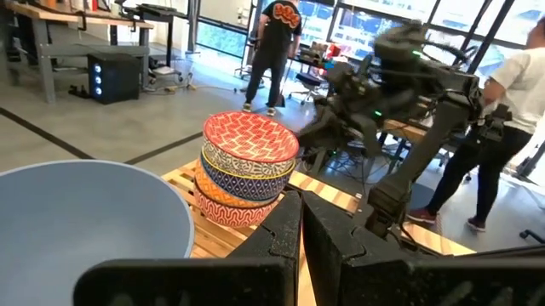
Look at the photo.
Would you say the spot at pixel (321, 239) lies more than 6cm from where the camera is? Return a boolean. true
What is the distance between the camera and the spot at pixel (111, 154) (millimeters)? 2185mm
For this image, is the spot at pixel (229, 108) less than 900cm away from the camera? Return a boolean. true
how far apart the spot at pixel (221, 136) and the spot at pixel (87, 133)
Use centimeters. 257.2cm
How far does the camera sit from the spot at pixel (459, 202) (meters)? 2.957m
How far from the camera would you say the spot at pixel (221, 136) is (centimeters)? 32.3cm
